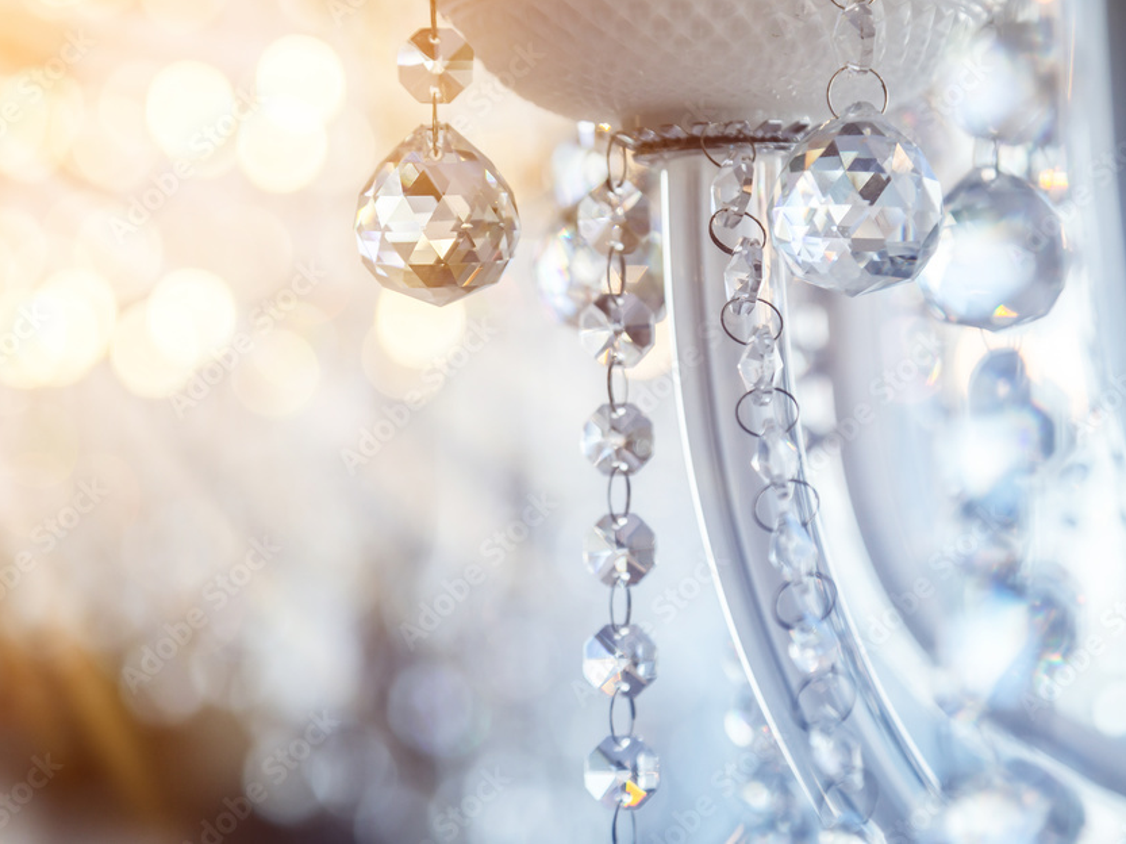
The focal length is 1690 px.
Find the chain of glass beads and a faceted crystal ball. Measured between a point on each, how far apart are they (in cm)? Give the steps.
Chain of glass beads: pixel (786, 497), depth ≈ 42.0 cm
Faceted crystal ball: pixel (857, 206), depth ≈ 29.1 cm
Offset across the image ≈ 5.8 cm
Depth offset = 42.0 - 29.1 = 12.9 cm
Total distance = √(offset across the image² + depth offset²) = √(5.8² + 12.9²) = 14.1 cm
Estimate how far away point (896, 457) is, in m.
0.564
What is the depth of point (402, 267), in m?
0.334
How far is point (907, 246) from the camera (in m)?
0.293
